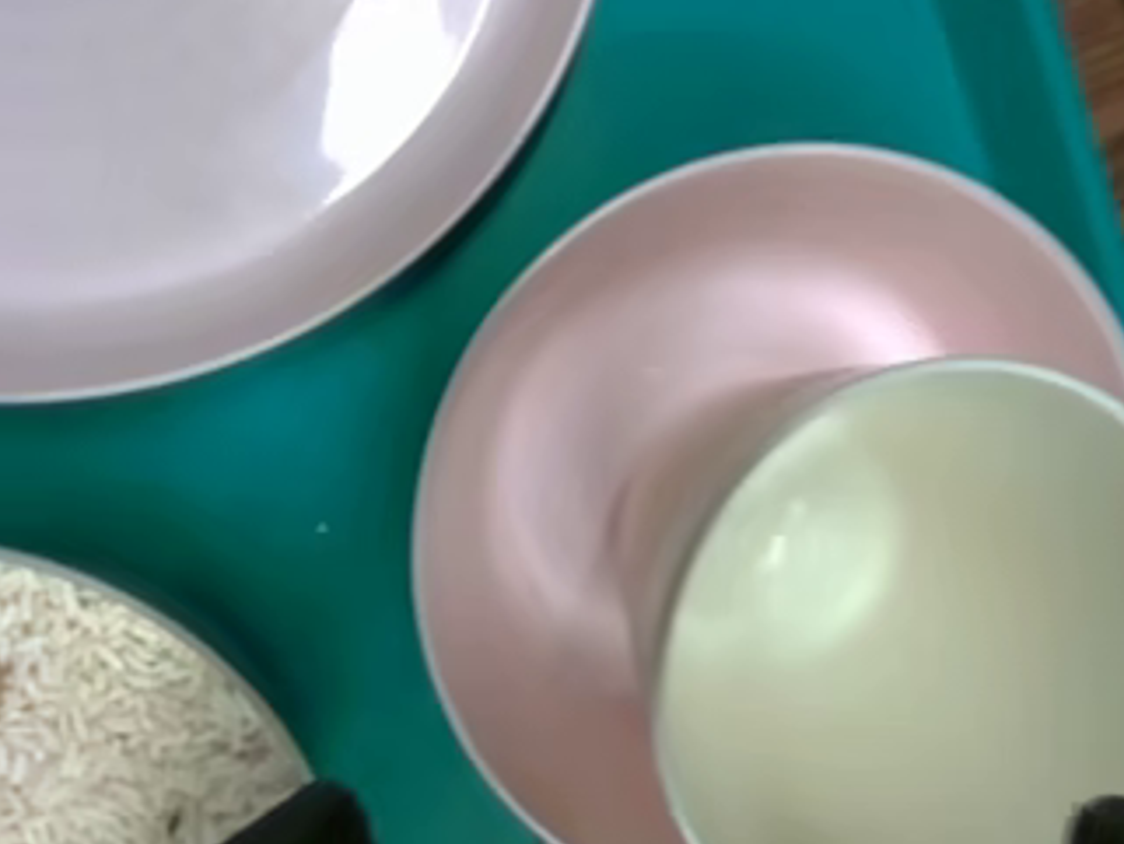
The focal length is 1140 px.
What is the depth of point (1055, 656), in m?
0.16
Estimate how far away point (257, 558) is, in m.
0.20
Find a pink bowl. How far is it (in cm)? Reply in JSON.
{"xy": [621, 404], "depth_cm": 19.2}
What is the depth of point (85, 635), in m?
0.18
